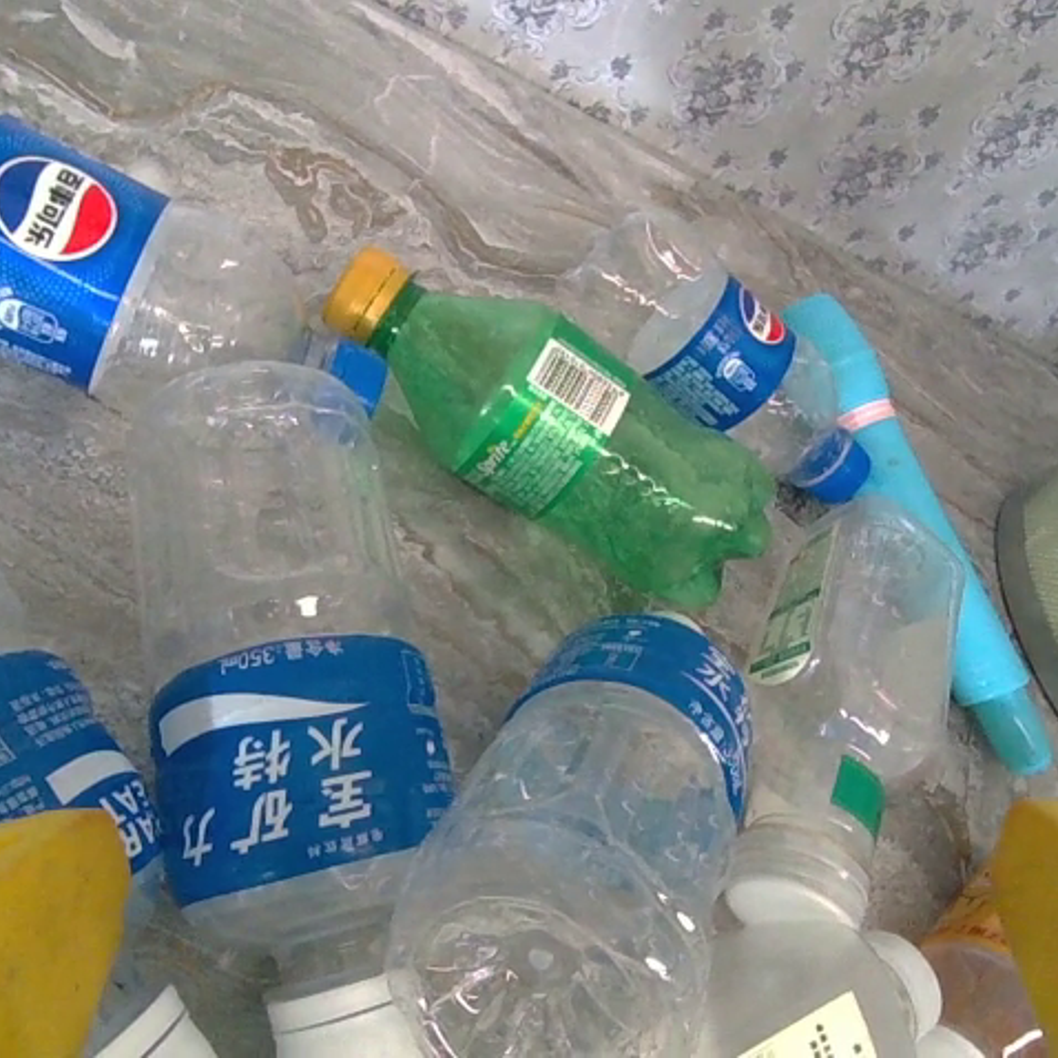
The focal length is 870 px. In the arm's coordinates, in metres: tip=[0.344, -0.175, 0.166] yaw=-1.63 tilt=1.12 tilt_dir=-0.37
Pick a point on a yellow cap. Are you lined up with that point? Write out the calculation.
Yellow cap: pixel (368, 295)
Going straight down, the gripper lands at: (255, 965)
Gap right in the picture ≈ -0.004 m
Gap up in the picture ≈ 0.181 m
Picture right, in the arm's axes = (cos(yaw), sin(yaw)) = (cos(-1.63), sin(-1.63)) = (-0.059, -0.998)
Picture up, in the arm's axes = (-sin(yaw), cos(yaw)) = (0.998, -0.059)
Move = gap right × picture right + gap up × picture up = -0.004 × (-0.059, -0.998) + 0.181 × (0.998, -0.059) = (0.181, -0.007) m
New position = tip + move = (0.344, -0.175) + (0.181, -0.007) = (0.525, -0.182) m
Length of the move = √(0.181² + (-0.007)²) = 0.181 m
Lined up (within 0.02 m)? 0.181 ≥ 0.02, so no
